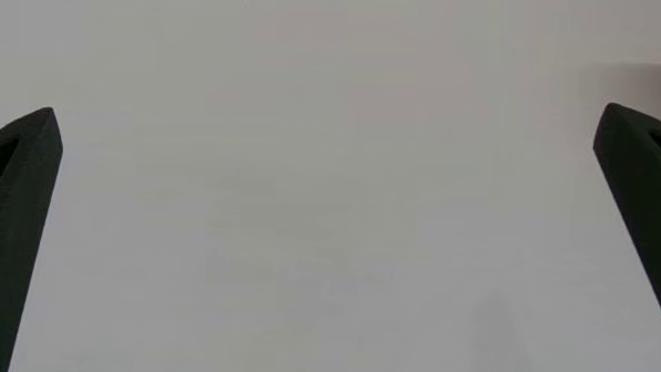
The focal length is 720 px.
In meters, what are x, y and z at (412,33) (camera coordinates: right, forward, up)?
(0.058, 0.515, 0.110)

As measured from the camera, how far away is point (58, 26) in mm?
485

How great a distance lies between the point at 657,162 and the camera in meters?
0.107

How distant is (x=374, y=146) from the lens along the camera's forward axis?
426 mm

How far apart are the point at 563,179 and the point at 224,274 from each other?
0.204m

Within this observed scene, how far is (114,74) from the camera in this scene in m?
0.452

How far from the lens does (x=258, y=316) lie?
336mm

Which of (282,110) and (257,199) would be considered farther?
(282,110)

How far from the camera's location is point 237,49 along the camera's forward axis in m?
0.483

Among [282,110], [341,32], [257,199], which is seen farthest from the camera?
[341,32]

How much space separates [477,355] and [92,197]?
0.212 metres

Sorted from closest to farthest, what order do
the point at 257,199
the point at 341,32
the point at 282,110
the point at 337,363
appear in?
the point at 337,363 < the point at 257,199 < the point at 282,110 < the point at 341,32

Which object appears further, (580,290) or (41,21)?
(41,21)

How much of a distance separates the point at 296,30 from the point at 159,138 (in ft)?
0.474

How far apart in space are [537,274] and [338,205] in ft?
0.355

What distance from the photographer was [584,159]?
17.14 inches

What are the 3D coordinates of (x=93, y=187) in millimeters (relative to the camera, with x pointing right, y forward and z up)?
(-129, 382, -1)

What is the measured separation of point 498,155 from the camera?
43.2cm

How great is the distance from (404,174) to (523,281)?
0.090 metres

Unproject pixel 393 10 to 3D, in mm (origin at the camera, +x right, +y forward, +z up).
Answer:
(46, 535, 132)

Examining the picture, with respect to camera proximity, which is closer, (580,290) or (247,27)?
(580,290)

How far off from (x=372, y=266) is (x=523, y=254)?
0.081m

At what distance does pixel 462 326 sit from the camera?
34.4 cm
